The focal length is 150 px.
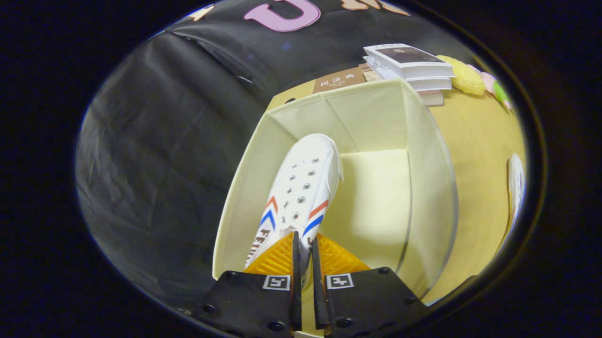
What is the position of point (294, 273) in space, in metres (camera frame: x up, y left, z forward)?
(-0.070, 0.006, 0.076)

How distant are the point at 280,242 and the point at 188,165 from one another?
2.143 ft

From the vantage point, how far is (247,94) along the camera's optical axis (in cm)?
68.9

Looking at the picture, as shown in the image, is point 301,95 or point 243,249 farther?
point 301,95

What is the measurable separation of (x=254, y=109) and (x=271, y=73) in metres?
0.250

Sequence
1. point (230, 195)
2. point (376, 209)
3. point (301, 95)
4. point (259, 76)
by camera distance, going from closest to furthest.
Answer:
point (230, 195) → point (376, 209) → point (301, 95) → point (259, 76)

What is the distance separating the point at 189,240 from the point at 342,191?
2.324 ft

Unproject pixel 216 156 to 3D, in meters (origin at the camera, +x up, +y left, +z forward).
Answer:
(0.103, 0.417, 0.642)

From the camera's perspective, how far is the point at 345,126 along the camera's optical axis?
21.8 cm

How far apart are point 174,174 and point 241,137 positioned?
0.402 meters

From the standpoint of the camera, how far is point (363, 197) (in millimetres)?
249

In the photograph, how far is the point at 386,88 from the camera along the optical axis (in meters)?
0.129

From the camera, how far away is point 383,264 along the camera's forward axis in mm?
185

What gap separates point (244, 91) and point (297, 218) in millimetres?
835

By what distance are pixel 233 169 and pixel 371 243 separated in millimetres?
706

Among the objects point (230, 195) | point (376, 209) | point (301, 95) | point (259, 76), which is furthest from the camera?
point (259, 76)

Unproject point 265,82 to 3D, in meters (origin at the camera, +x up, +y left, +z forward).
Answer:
(0.577, 0.207, 0.675)

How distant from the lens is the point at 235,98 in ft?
2.144

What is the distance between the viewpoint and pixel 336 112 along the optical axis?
19.3cm

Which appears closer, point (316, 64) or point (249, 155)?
point (249, 155)

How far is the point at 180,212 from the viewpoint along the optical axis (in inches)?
19.45

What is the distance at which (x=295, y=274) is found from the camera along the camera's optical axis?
7.6 cm

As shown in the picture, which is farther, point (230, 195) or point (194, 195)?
point (194, 195)
